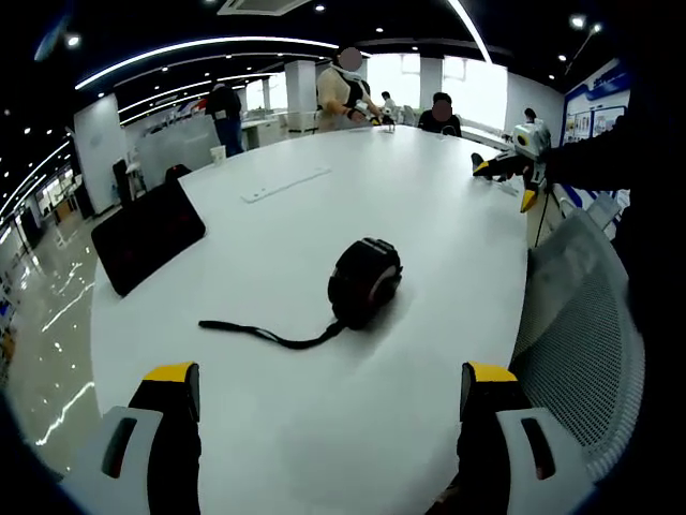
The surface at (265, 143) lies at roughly 315 centimeters from the camera.
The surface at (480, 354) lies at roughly 22 centimeters from the camera.
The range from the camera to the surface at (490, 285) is 30 centimeters.
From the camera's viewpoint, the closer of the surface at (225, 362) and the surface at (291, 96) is the surface at (225, 362).
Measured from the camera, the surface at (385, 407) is 18 centimeters away.
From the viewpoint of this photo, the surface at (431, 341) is 23 centimeters away.
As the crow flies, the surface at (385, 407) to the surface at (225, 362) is 17 centimeters.
